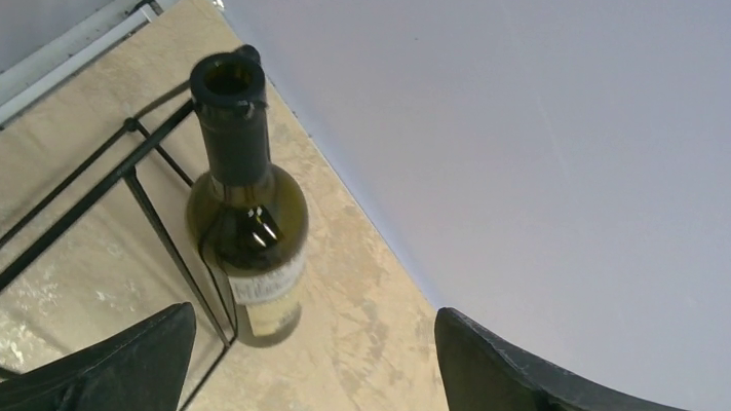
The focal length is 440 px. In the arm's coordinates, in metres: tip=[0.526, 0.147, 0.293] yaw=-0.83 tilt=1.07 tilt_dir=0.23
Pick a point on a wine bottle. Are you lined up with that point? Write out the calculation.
Wine bottle: pixel (247, 221)
Going straight down, the gripper lands at: (95, 276)
Gap right in the image ≈ 0.031 m
Gap up in the image ≈ 0.037 m
Image right, in the arm's axes = (cos(yaw), sin(yaw)) = (cos(-0.83), sin(-0.83)) = (0.675, -0.738)
Image up, in the arm's axes = (-sin(yaw), cos(yaw)) = (0.738, 0.675)
Move = gap right · image right + gap up · image up = 0.031 · (0.675, -0.738) + 0.037 · (0.738, 0.675) = (0.048, 0.002) m
Target = tip + move = (0.526, 0.147) + (0.048, 0.002) = (0.574, 0.149) m
Distance to move = √(0.048² + 0.002²) = 0.048 m
Lined up (within 0.02 m)? 0.048 ≥ 0.02, so no
